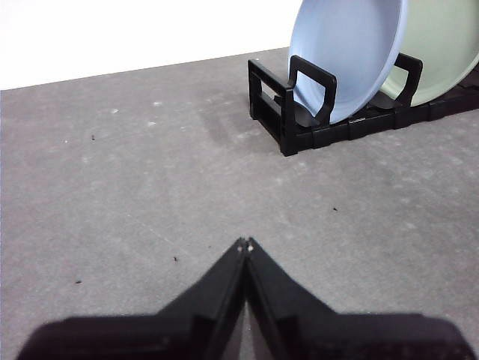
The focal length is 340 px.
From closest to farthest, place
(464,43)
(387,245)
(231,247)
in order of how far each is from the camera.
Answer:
(231,247), (387,245), (464,43)

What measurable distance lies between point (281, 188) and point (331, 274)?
0.11 meters

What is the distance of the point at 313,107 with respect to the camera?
17.45 inches

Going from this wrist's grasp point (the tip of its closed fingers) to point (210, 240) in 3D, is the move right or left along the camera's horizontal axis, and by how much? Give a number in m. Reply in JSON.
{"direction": "left", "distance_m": 0.030}

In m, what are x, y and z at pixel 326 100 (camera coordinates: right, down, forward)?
(0.092, -0.091, 0.386)

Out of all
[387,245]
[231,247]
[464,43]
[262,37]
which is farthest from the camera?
[262,37]

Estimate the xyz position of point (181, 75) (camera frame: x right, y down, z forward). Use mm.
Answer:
(-120, -197, 639)

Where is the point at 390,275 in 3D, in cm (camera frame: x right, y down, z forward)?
(10.6, 6.9, 24.8)

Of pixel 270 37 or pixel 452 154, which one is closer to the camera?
pixel 452 154

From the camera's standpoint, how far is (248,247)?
0.396 feet

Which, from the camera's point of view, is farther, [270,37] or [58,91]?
[270,37]

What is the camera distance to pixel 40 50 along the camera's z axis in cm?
61.5

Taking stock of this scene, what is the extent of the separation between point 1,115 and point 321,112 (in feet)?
1.59

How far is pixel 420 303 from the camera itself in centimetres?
22.8

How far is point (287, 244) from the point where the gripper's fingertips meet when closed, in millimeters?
152

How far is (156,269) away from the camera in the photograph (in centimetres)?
26.4

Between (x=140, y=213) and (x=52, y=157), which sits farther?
(x=52, y=157)

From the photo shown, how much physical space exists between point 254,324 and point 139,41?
0.67 meters

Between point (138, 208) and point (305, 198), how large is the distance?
161 mm

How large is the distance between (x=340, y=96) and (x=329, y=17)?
111mm

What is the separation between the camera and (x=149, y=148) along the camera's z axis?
0.42m

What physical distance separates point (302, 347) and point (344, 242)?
0.772 feet

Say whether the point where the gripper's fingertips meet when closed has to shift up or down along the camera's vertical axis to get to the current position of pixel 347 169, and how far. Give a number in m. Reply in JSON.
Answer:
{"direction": "up", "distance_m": 0.039}

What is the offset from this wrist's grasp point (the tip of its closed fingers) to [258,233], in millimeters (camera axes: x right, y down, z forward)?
(11, 18, 157)

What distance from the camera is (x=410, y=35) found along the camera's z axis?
0.45 metres

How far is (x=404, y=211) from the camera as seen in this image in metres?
0.30

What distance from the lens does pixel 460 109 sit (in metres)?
0.45
